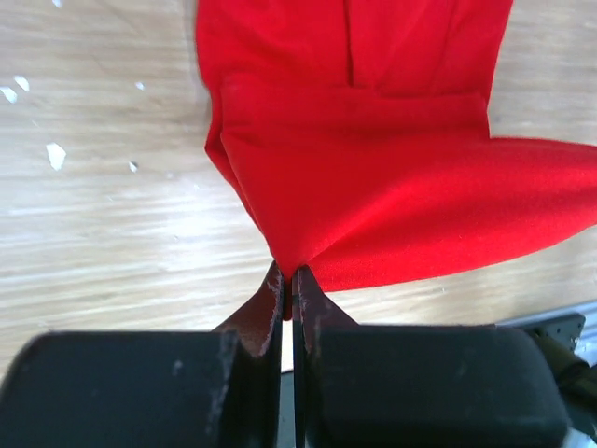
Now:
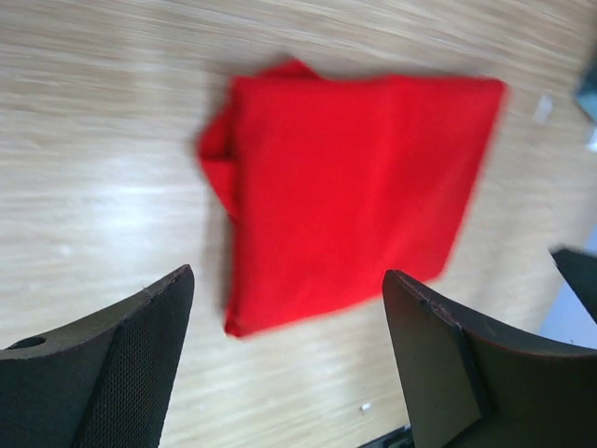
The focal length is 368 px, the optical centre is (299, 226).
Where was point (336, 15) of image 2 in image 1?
out of view
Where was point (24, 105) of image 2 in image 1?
out of view
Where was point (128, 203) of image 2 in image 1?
out of view
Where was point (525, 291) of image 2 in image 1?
out of view
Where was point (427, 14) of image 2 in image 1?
out of view
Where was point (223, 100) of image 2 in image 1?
out of view
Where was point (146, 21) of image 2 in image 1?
out of view
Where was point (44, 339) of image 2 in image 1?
on the gripper
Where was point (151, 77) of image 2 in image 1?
out of view
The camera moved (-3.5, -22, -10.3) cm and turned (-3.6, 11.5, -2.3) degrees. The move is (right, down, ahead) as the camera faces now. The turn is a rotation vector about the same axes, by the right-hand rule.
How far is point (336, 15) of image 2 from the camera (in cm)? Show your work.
Same point in image 1: out of view, so can't triangulate
Estimated depth ≈ 25.5 cm
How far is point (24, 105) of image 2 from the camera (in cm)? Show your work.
Same point in image 1: out of view, so can't triangulate
Estimated depth ≈ 19.3 cm
